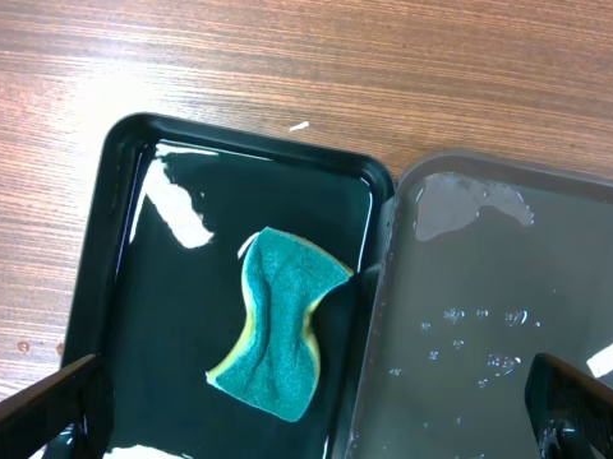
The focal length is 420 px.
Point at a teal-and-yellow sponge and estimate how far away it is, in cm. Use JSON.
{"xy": [284, 324], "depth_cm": 26.8}
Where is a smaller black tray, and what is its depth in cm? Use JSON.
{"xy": [130, 256], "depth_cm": 29.6}
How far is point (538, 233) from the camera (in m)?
0.30
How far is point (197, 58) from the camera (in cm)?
30.2
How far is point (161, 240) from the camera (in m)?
0.30
